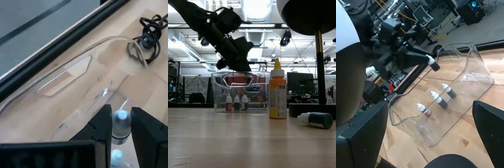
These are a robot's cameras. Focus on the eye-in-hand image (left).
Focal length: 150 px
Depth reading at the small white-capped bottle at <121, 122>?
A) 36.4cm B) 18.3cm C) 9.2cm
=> C)
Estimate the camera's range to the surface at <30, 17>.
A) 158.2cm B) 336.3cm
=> A)
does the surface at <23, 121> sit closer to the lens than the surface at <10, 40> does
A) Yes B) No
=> A)
